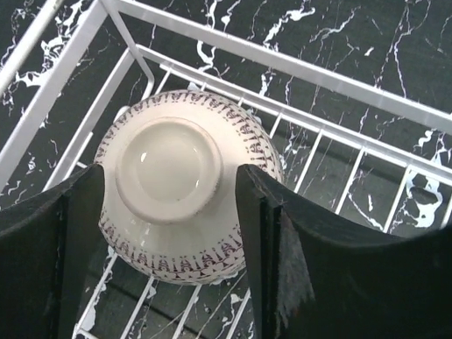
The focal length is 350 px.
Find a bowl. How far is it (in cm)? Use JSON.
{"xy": [172, 154], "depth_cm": 15.9}
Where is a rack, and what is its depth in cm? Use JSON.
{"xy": [107, 3], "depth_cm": 17.6}
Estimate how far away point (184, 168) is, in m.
0.157
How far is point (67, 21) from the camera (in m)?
0.303
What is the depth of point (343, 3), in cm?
27.4
